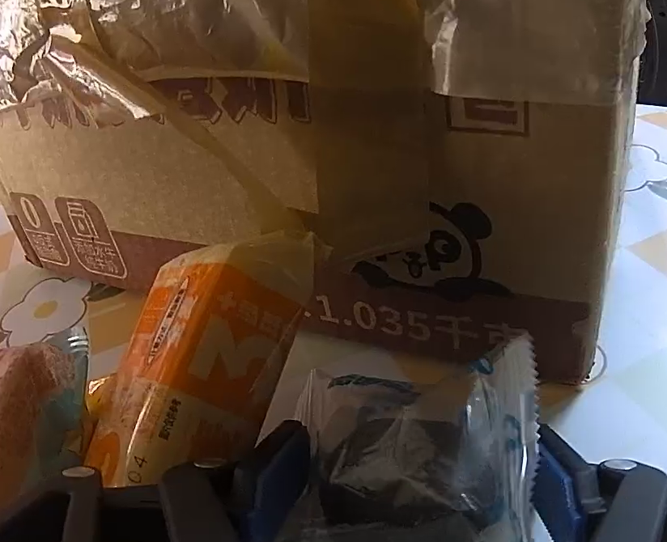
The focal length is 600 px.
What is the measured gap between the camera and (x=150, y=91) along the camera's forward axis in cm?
17.6

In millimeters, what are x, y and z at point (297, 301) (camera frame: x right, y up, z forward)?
(-9, -8, 153)

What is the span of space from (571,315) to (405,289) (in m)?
0.050

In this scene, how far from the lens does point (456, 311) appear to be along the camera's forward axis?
17.8 centimetres

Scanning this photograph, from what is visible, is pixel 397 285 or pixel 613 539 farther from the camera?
pixel 397 285

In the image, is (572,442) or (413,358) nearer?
(572,442)

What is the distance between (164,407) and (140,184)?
10.7 cm

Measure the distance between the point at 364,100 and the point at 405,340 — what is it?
0.275ft

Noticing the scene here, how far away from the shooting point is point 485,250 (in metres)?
0.160

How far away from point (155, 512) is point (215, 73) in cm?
11.9

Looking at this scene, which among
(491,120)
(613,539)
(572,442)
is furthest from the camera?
(572,442)

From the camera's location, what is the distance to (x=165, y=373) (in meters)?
0.135

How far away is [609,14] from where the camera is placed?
0.360ft

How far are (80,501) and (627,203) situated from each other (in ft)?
0.836

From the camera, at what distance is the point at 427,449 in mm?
118

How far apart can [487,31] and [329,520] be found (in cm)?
11.0

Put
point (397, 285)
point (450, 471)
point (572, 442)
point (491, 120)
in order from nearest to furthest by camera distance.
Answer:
point (450, 471) < point (491, 120) < point (572, 442) < point (397, 285)

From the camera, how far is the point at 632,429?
16.0cm

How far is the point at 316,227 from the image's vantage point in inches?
7.21

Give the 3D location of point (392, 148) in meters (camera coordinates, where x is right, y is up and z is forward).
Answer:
(0.015, 0.031, 0.151)

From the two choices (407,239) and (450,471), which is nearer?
(450,471)

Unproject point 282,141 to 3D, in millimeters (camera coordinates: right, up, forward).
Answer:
(-15, 36, 169)

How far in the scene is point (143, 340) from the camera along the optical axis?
150 mm
